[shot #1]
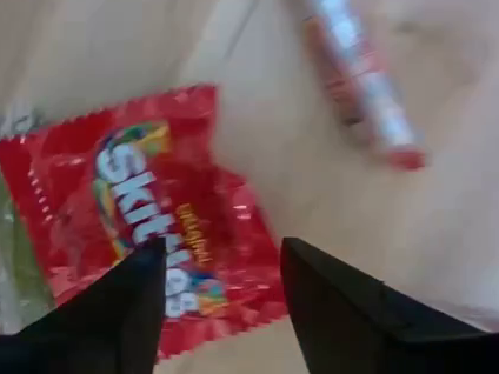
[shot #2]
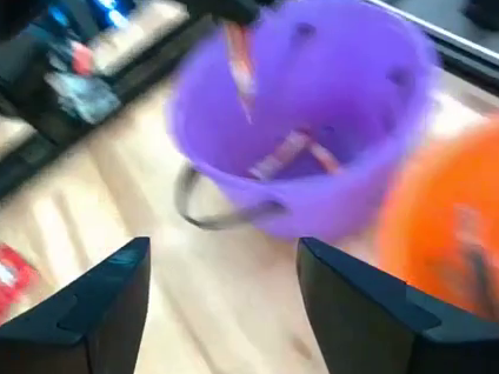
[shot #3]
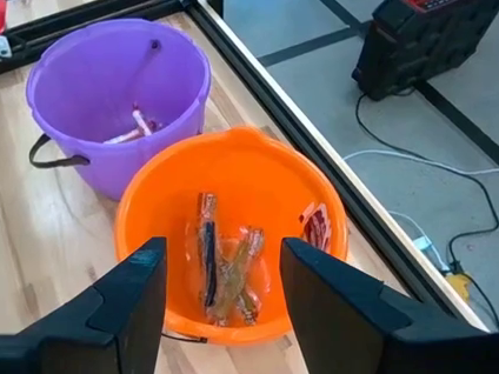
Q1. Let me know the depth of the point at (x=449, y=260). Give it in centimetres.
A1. 133.7

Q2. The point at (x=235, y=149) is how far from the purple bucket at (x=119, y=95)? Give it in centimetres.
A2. 21.3

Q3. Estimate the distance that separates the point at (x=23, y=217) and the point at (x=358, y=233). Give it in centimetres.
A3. 37.8

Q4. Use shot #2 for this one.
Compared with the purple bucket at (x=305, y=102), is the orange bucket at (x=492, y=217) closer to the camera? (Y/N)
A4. Y.

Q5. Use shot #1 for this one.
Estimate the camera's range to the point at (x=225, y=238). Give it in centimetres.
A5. 11.0

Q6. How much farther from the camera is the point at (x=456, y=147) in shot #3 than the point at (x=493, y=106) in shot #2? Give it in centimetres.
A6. 122.2

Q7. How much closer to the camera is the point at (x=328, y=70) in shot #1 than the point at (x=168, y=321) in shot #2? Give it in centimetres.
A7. 22.1

